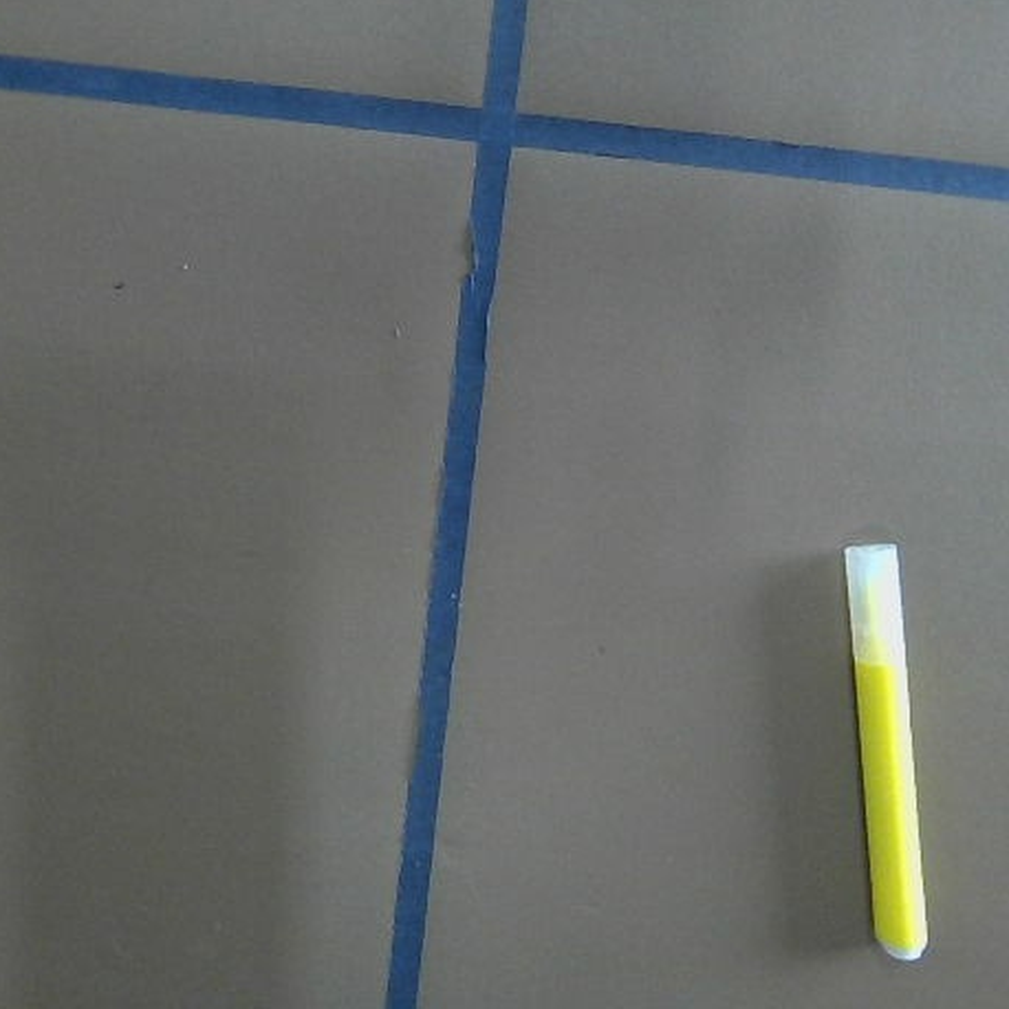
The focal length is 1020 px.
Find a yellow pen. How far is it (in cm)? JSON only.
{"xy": [884, 752], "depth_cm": 31.6}
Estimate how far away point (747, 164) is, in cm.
31.5
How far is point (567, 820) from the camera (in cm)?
32.8
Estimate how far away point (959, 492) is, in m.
0.323
